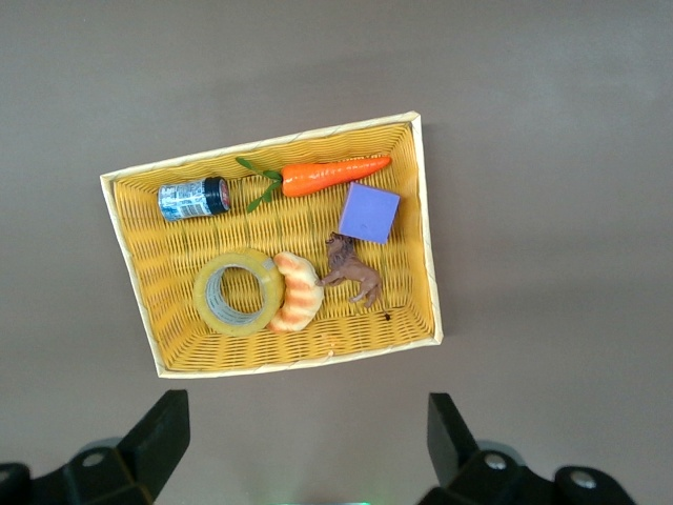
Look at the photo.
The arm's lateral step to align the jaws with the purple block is 2.1 inches right.
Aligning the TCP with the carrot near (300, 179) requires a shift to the left.
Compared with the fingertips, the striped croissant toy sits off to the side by 1.2 inches left.
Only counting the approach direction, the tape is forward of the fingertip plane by 14.9 inches.
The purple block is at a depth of 19.4 inches.
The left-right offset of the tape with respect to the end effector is 5.7 inches left.
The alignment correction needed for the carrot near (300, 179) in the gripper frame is 1.4 inches left and 4.4 inches up.
